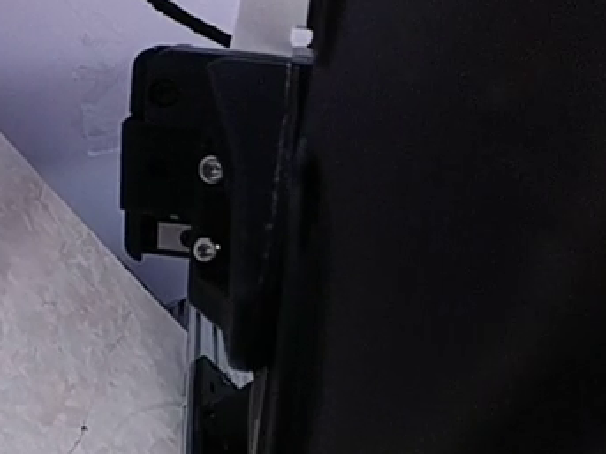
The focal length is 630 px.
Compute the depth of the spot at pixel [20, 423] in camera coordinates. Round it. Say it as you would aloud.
thirty-two centimetres

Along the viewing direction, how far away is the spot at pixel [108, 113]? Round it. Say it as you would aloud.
sixty-one centimetres

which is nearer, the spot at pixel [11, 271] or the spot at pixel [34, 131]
the spot at pixel [11, 271]

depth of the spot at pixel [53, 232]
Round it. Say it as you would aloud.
fifty-one centimetres

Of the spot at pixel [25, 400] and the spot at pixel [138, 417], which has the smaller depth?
the spot at pixel [25, 400]

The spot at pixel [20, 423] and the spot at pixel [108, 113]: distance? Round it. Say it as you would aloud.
thirty-seven centimetres

